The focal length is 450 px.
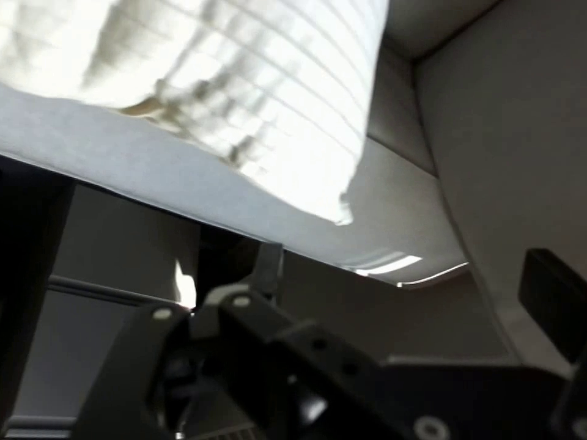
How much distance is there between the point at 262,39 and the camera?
21.2 cm

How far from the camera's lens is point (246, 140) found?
0.235 metres

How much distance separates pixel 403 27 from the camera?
0.458 meters

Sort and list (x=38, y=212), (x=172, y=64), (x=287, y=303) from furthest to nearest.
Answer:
(x=38, y=212), (x=287, y=303), (x=172, y=64)

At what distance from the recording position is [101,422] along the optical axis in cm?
7.9

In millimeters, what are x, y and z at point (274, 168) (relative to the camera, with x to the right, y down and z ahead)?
(-10, -29, 251)

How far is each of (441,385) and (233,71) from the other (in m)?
0.174

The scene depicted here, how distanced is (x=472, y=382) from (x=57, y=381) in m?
1.076

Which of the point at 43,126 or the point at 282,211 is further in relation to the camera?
the point at 282,211

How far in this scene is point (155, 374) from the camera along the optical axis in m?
0.090

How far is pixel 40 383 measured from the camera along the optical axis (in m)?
0.950

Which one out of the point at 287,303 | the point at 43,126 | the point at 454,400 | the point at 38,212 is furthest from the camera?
the point at 38,212

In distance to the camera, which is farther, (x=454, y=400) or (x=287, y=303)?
(x=287, y=303)

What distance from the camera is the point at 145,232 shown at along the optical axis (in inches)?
49.79

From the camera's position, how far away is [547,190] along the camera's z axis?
36.4 centimetres

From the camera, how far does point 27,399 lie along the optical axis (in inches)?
36.42

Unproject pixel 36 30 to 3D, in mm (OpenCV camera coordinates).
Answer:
(-103, -76, 185)

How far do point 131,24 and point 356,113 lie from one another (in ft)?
0.433

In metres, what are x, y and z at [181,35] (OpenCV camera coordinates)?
(-0.049, -0.080, 0.198)

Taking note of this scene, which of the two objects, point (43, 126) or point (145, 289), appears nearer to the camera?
point (43, 126)

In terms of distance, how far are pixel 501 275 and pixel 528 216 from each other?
0.187 feet

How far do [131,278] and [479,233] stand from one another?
0.974 metres

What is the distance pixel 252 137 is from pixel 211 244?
1212 millimetres
